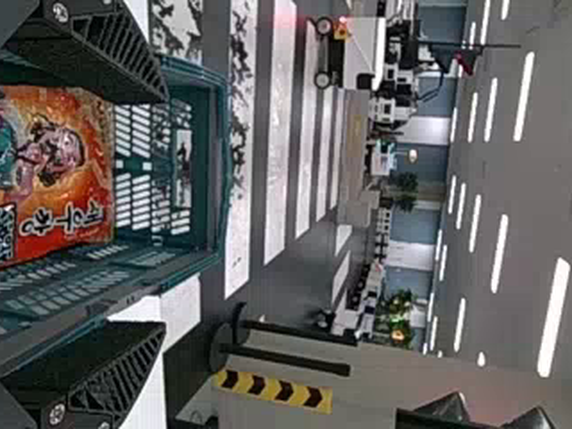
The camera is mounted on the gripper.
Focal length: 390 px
depth of the spot at 492,361 (feet): 18
depth of the spot at 292,319 (feet): 15
depth of the spot at 547,410 (feet): 8
depth of the spot at 415,240 (feet): 43
